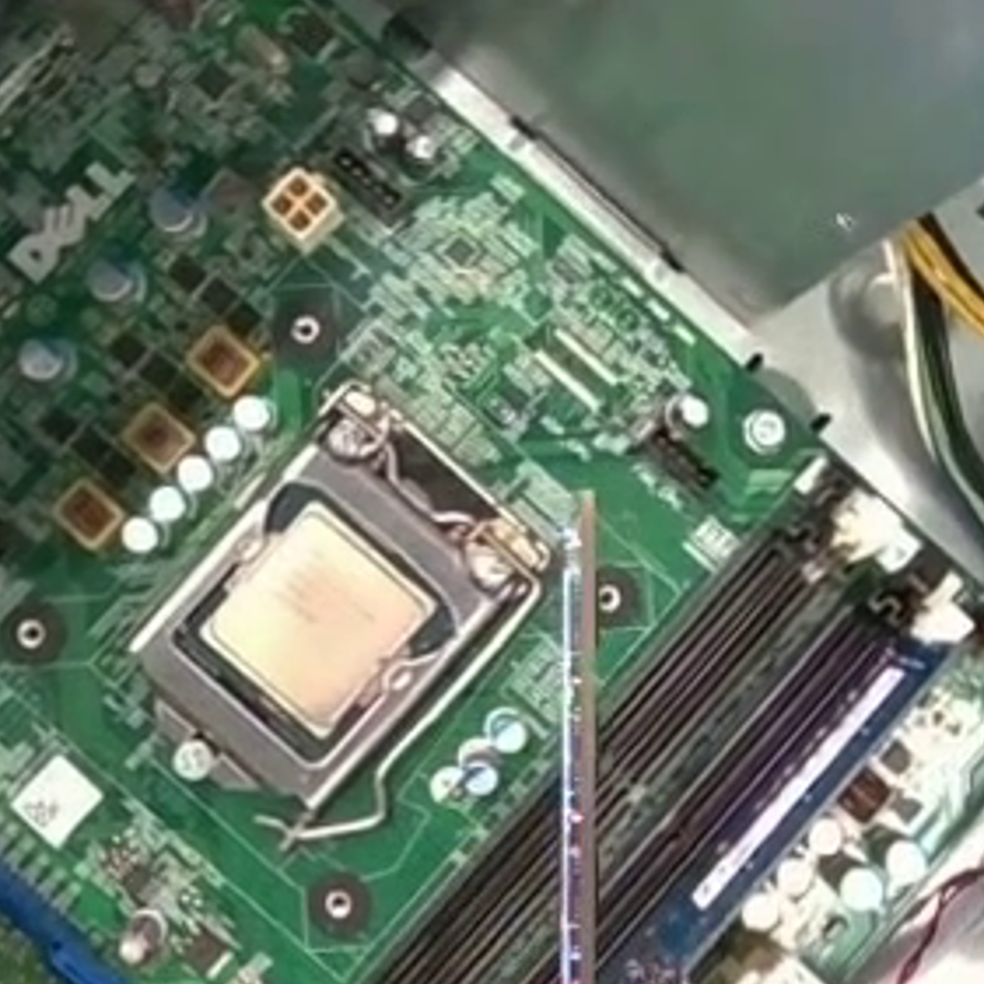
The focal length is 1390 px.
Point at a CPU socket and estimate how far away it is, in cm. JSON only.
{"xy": [365, 590], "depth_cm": 25.3}
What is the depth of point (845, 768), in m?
0.24
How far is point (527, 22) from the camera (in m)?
0.23
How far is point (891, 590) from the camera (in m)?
0.25
